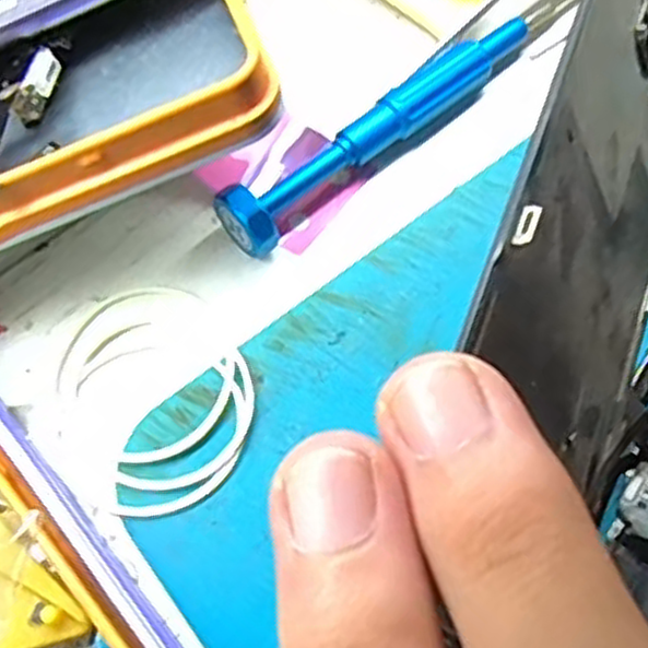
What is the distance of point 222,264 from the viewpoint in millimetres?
186

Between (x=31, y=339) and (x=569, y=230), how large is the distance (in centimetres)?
11.9

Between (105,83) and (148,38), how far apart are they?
1.4 cm

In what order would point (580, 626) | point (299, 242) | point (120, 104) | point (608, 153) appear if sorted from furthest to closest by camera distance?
point (299, 242) → point (120, 104) → point (608, 153) → point (580, 626)

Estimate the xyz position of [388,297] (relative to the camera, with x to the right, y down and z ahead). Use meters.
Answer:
(0.015, -0.006, 0.181)

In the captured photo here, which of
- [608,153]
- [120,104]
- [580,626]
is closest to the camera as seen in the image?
[580,626]

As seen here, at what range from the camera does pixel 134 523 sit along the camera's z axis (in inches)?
6.42

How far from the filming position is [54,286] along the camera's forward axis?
186 millimetres

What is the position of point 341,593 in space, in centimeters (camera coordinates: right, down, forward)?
(0.2, 2.7, 8.0)

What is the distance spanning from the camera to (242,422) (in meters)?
0.170

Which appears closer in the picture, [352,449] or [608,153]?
[352,449]

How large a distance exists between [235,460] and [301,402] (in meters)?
0.018

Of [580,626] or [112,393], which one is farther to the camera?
[112,393]

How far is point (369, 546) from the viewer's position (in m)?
0.083

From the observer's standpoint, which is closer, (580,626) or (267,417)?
(580,626)

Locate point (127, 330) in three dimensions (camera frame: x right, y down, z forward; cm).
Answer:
(-4.4, 0.1, 18.0)

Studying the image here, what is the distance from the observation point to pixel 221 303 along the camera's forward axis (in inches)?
7.15

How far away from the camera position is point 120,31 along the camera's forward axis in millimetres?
177

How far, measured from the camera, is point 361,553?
83 millimetres

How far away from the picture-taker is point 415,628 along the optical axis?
7.9 cm

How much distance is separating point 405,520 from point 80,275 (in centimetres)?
12.4
